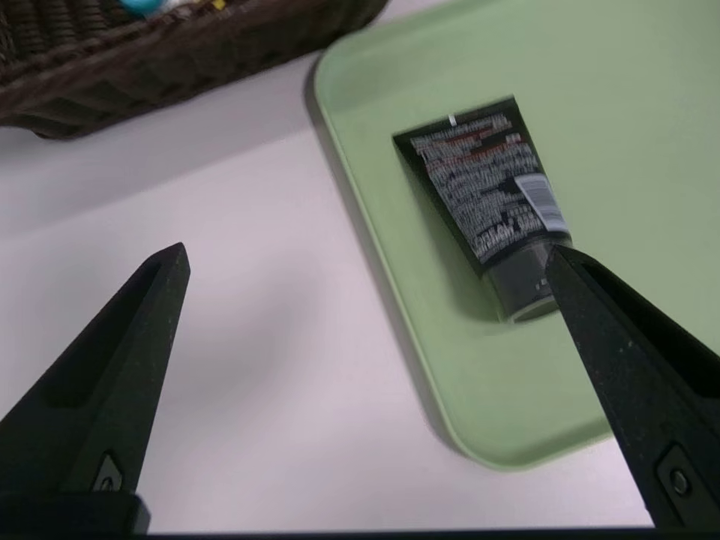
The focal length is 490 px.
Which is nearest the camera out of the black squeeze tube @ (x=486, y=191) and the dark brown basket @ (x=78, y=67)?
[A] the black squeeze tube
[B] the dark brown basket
B
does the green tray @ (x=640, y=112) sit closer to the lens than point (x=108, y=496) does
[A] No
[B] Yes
A
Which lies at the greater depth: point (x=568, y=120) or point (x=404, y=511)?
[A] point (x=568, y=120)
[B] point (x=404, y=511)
A
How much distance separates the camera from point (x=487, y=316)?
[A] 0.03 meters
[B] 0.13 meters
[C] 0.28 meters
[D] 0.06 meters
C
